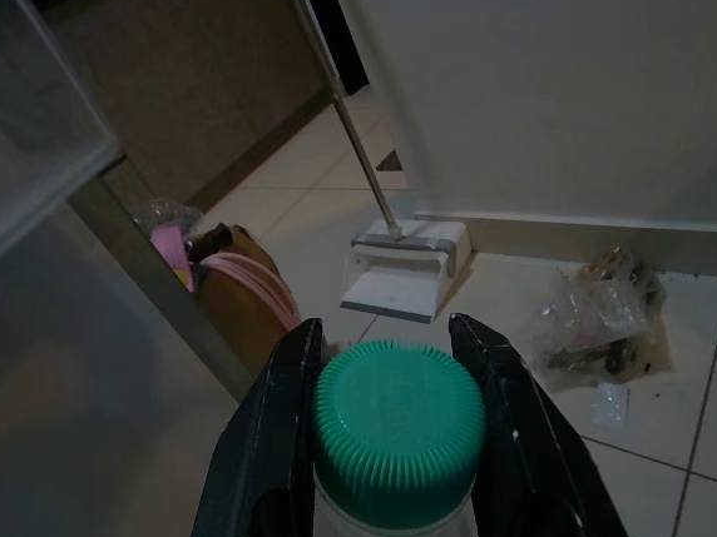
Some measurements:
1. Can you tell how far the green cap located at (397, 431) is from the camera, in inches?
About 2.8in
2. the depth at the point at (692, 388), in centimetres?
About 67.7cm
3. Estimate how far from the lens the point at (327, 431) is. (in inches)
About 2.9in
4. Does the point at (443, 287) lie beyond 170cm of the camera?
No
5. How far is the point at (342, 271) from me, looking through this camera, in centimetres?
About 112.4cm
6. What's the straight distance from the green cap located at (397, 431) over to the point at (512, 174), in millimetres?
About 858mm
